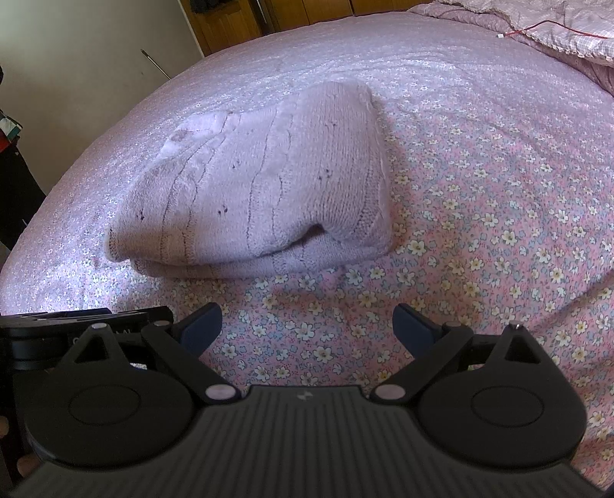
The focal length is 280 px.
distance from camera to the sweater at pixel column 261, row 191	19 cm.
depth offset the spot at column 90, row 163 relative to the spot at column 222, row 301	46 cm.
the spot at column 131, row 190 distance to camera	22 cm.
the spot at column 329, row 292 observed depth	20 cm.
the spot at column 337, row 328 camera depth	18 cm.
